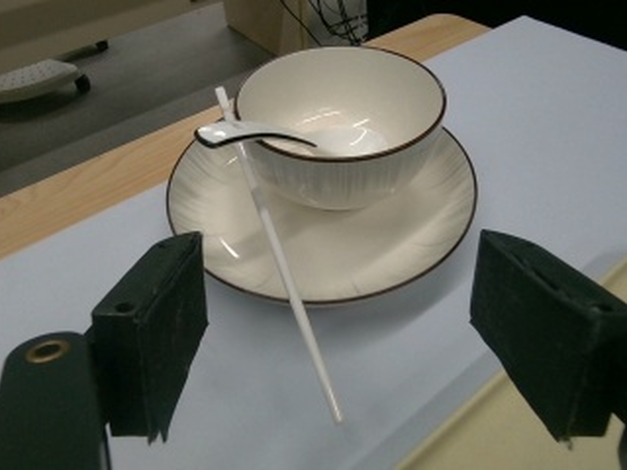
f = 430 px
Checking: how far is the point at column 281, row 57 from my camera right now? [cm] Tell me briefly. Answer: Maybe 25.8 cm.
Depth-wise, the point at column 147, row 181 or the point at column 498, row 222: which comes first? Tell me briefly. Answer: I'd say the point at column 498, row 222.
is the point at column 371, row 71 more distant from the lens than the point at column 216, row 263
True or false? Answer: true
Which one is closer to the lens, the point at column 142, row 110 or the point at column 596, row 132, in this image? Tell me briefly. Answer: The point at column 596, row 132.
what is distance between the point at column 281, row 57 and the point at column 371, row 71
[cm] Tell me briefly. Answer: About 5.6 cm, straight-line.
